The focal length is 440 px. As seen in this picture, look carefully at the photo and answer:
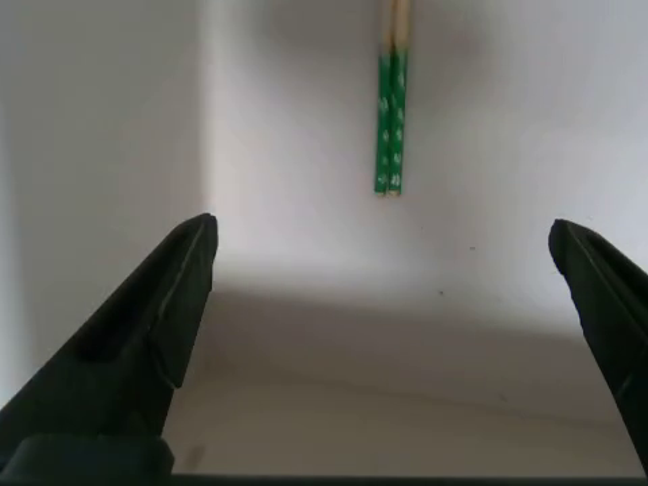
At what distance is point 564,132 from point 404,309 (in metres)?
0.14

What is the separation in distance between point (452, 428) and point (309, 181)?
0.17 meters

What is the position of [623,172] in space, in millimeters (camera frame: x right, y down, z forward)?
(167, -40, 233)

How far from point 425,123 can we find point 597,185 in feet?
0.34

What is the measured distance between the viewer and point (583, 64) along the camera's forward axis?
0.727 feet

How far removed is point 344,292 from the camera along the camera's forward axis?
27.6cm

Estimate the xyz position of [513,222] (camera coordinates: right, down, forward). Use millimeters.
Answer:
(111, -12, 250)

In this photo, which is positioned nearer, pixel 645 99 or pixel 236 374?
pixel 645 99

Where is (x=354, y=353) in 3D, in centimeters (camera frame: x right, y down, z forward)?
(2.0, 7.1, 28.2)

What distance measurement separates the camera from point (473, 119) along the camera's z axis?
9.36 inches

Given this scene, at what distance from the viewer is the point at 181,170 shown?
23.7cm

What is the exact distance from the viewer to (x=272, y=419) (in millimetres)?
254

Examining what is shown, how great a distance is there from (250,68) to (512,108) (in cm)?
14.6

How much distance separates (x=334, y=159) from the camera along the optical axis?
10.22 inches

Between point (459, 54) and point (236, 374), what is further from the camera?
point (236, 374)

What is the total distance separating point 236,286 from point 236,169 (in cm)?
7.3

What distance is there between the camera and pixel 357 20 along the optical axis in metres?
0.23

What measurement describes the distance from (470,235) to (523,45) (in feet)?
0.35

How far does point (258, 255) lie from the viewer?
0.28 meters

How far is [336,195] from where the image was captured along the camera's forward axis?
0.27 m
